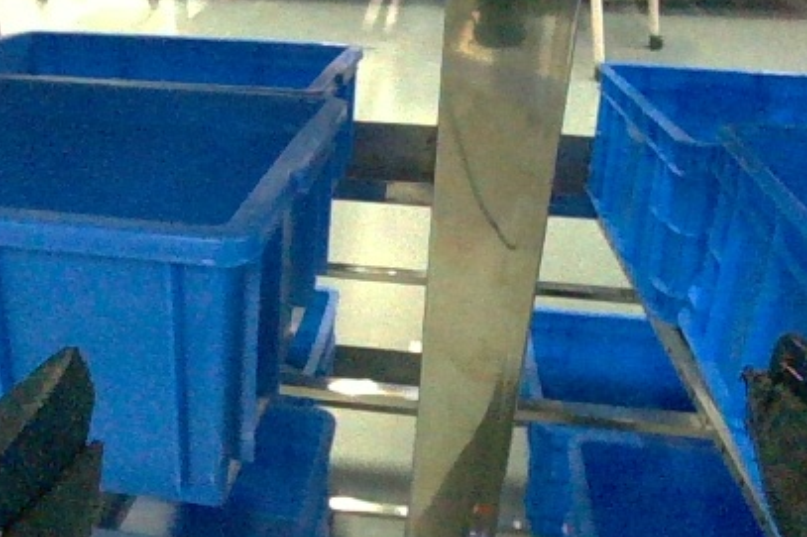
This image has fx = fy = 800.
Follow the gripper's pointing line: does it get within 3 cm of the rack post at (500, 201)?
No.
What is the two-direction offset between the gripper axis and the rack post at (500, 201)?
Right by 3.9 cm / down by 6.4 cm.
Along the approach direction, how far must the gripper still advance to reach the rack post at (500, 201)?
About 15.0 cm.
